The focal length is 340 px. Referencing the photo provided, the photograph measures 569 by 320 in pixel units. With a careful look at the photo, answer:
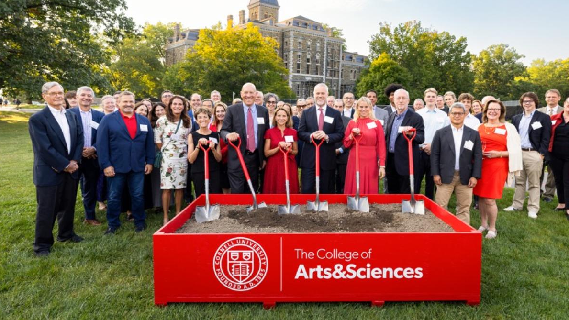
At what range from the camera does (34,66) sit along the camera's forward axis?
17.1 meters

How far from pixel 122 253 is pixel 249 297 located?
1.87 m

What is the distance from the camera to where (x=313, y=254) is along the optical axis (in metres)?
2.65

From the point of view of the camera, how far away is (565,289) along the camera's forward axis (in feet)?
9.59

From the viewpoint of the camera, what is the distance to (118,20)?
18.9 m

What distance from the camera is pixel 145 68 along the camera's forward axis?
4617cm

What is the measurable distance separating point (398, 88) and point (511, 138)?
1.58 meters

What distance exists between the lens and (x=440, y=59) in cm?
4104

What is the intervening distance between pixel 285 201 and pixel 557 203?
4939 millimetres

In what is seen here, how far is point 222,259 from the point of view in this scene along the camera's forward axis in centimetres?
271

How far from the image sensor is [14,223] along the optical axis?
4.85 m

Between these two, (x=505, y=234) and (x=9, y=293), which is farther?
(x=505, y=234)

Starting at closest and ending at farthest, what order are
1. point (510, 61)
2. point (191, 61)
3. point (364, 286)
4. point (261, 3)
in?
1. point (364, 286)
2. point (191, 61)
3. point (510, 61)
4. point (261, 3)

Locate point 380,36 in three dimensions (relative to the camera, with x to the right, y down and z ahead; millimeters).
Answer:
(11894, -15375, 40768)

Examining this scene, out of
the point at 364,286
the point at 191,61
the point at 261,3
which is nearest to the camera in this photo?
the point at 364,286

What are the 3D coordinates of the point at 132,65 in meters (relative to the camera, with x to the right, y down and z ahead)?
(-19.75, -12.44, 45.45)

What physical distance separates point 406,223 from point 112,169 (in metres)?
3.46

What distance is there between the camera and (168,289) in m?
2.78

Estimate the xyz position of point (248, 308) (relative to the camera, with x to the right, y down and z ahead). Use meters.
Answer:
(-0.27, 1.16, 2.74)

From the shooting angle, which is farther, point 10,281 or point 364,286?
point 10,281

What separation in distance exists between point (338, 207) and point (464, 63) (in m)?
44.9

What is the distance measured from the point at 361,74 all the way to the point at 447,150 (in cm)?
4037

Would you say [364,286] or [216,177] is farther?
[216,177]
